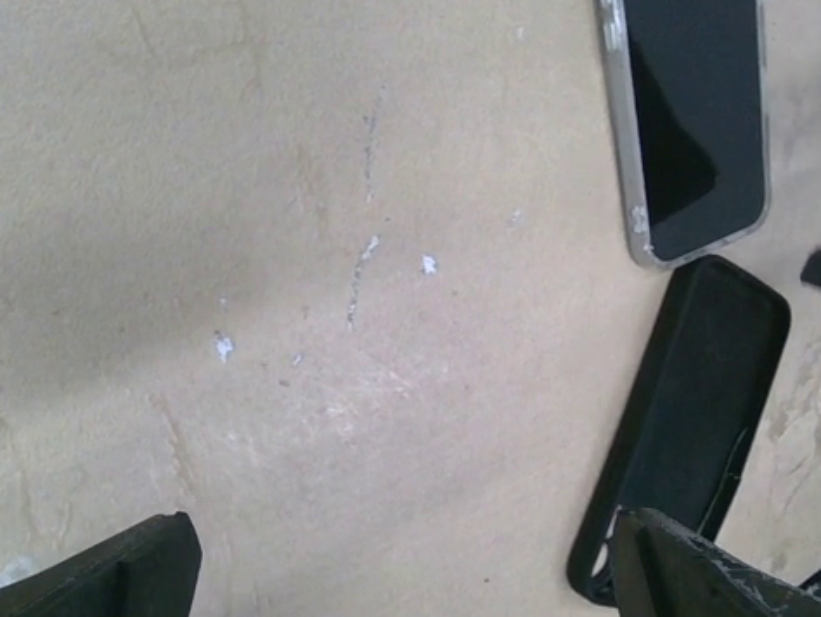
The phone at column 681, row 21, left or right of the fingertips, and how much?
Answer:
9cm to the right.
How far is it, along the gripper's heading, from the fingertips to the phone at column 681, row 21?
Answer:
19cm.
